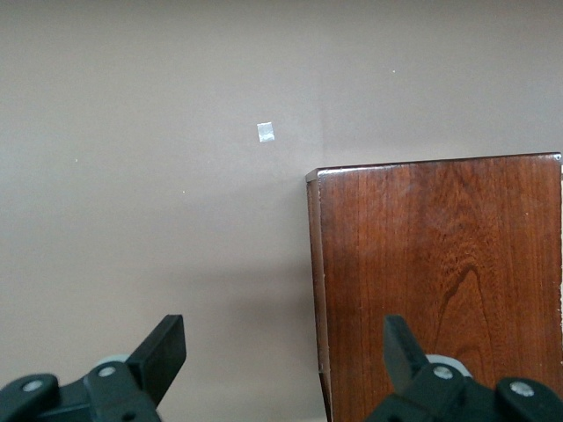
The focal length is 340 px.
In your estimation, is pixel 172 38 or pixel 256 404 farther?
pixel 256 404

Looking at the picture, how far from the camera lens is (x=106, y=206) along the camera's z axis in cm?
56.4

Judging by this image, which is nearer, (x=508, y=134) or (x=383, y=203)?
(x=383, y=203)

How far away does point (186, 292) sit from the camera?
575mm

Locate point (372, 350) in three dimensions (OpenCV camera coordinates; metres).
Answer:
(0.095, 0.146, 0.365)

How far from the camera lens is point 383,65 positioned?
54.6 centimetres

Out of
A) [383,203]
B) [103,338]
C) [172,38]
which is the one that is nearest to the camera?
[383,203]

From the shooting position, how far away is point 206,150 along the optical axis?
557 mm

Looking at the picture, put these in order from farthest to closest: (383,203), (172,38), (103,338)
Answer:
(103,338)
(172,38)
(383,203)

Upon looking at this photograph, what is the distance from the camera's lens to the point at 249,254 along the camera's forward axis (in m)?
0.57

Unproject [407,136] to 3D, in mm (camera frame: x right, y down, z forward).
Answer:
(202, -128, 556)

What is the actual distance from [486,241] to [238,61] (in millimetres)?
440

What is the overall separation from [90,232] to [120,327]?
17.0cm

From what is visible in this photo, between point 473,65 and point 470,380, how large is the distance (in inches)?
22.88

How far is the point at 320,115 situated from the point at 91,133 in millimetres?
375

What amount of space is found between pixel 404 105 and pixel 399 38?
10.7 centimetres

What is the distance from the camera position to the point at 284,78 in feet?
1.80

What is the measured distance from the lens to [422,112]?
55.2cm

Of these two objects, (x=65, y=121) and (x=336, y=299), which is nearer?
(x=336, y=299)

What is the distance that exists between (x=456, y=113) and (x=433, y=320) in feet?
1.18

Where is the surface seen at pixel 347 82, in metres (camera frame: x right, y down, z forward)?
(0.103, -0.214, 0.548)

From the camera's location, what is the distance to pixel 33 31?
542 mm

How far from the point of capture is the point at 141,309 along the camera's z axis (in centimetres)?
57.8
